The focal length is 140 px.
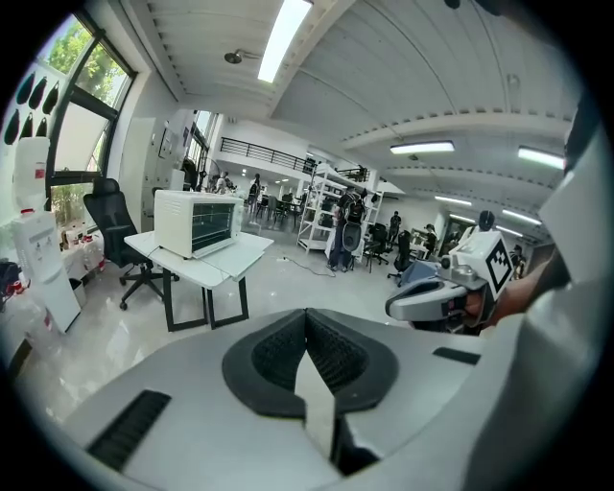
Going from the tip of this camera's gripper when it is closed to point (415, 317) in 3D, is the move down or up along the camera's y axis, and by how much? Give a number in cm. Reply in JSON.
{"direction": "down", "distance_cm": 4.0}

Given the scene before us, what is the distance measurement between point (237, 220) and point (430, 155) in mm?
4086

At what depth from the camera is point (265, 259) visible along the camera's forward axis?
2.506 meters

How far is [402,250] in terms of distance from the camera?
260.4 centimetres

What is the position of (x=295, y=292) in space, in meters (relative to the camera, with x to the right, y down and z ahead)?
(-0.141, 0.661, 1.789)

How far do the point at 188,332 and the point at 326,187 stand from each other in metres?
3.348

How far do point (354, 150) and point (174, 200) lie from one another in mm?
4290

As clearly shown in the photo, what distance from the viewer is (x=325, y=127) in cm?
278.9

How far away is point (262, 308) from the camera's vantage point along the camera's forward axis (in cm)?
138.1

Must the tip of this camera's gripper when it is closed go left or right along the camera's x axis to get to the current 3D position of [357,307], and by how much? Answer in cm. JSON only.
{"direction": "right", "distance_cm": 67.3}

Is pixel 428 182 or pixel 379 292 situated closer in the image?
pixel 379 292

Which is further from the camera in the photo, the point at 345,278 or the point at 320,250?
the point at 320,250

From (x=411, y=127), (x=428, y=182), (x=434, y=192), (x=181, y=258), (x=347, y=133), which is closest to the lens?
(x=181, y=258)

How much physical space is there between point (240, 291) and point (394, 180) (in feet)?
18.858

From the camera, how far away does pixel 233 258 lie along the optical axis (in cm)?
66.8

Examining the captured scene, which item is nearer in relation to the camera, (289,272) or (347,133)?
(289,272)

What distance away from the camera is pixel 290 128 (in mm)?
2770

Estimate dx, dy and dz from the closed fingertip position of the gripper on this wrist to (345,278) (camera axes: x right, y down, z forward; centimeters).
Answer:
(71.3, 61.9, 241.3)

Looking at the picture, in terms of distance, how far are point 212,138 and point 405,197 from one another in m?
8.978

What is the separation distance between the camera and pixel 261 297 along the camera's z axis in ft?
5.028

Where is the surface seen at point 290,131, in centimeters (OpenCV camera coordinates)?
(-35.9, -249.9, 281.9)

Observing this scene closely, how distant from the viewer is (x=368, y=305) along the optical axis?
72.92 inches

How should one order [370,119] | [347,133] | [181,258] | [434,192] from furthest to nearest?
[434,192] > [347,133] > [370,119] > [181,258]

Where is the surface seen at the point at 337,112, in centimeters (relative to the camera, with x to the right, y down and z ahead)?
(59.3, -245.7, 218.0)

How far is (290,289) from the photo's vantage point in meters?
1.836

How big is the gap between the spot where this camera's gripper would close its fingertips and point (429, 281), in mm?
186

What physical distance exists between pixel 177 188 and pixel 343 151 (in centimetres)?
400.7
